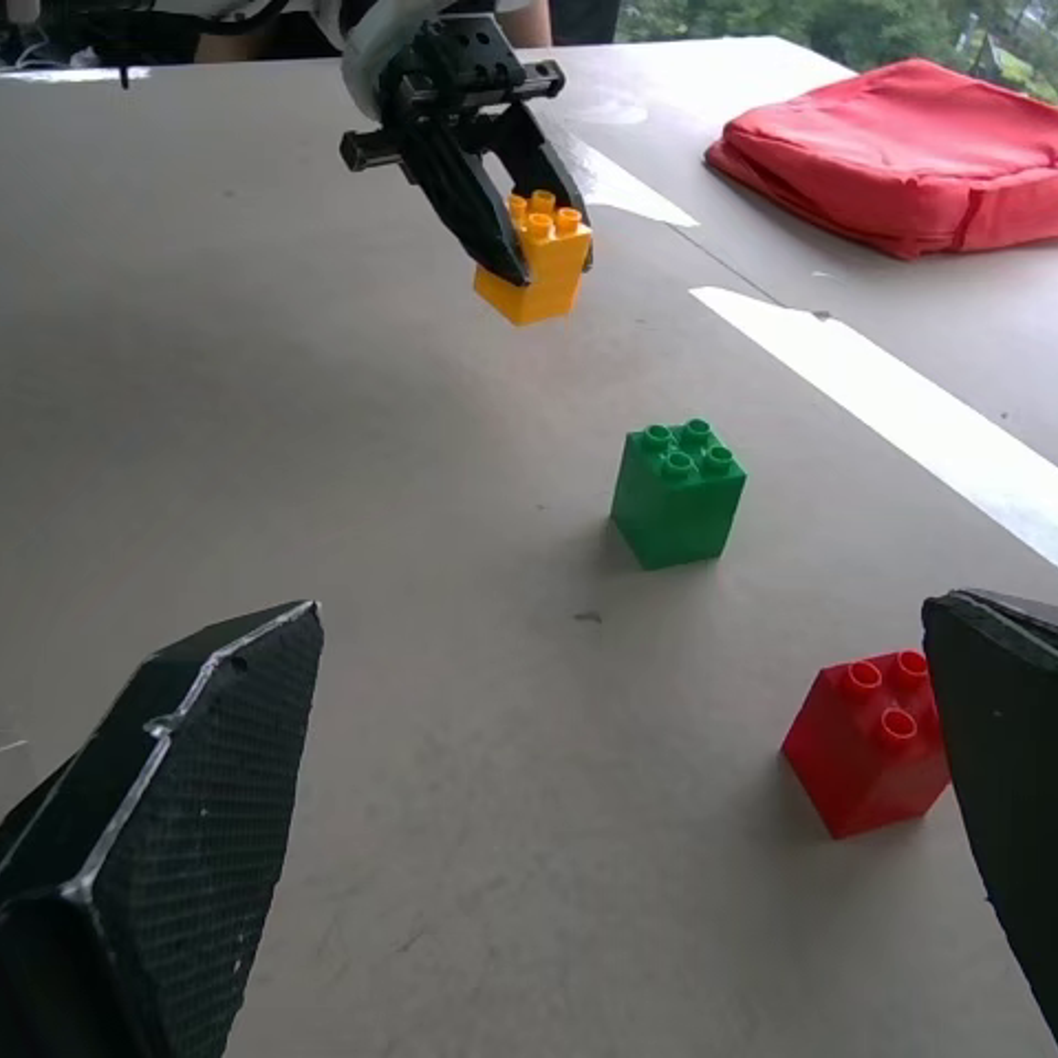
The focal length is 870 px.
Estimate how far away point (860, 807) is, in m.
0.22
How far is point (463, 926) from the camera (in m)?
0.20
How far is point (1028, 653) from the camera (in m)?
0.08
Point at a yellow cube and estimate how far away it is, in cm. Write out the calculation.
Pixel: (532, 256)
Endpoints: (511, 321), (559, 207)
Span in pixels = sqrt((559 - 511)^2 + (321 - 207)^2) = 124 px
True span ≈ 4.4 cm
Distance from the camera = focal length * true span / span in pixels = 870 * 4.4 / 124 = 30.9 cm
